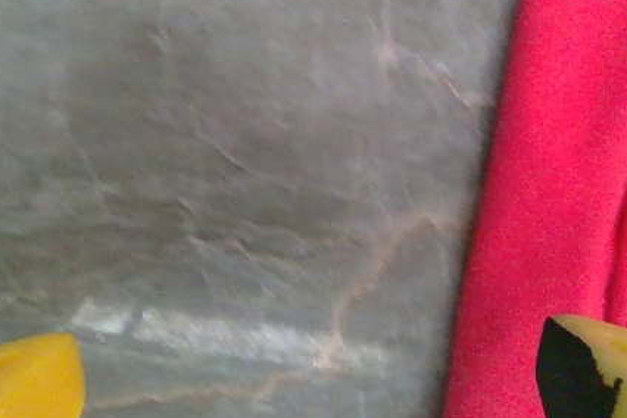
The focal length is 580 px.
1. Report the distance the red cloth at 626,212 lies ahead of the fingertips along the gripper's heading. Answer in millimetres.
About 57mm.
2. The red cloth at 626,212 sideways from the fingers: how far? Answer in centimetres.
Right by 8.2cm.
